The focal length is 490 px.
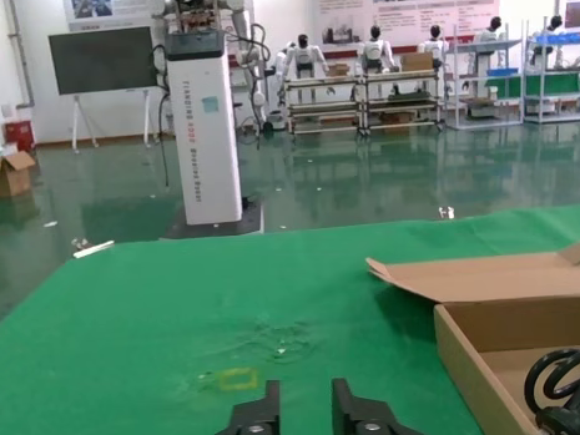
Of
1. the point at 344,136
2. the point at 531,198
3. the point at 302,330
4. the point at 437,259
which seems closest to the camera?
the point at 302,330

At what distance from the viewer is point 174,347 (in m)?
0.568

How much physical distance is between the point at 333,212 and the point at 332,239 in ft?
8.195

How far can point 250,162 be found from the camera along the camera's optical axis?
4861 millimetres

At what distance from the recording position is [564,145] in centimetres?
469.7

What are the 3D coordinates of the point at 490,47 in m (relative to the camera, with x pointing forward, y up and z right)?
(5.850, 2.013, 2.381)

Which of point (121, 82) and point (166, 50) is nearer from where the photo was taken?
point (166, 50)

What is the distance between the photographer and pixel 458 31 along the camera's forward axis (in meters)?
6.377

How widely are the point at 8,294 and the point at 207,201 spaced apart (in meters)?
1.197

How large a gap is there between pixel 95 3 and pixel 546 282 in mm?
6827

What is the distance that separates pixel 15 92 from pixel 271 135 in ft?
11.762

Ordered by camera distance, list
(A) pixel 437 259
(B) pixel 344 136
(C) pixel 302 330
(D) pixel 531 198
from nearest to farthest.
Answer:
(C) pixel 302 330 < (A) pixel 437 259 < (D) pixel 531 198 < (B) pixel 344 136

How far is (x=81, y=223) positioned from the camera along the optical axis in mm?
3607

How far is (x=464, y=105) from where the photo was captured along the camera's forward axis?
19.614ft

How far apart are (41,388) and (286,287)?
0.333 m

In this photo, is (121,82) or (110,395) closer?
(110,395)

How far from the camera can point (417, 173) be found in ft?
13.439

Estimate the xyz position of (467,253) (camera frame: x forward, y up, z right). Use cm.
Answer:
(78.9, -5.7, 28.1)

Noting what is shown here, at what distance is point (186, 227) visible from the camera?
2.931m

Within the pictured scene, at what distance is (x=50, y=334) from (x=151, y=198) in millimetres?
3600

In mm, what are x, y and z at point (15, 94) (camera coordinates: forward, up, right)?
(6415, 1669, -3709)

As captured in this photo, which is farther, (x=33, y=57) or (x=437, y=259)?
(x=33, y=57)

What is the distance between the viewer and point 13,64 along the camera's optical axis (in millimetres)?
6370
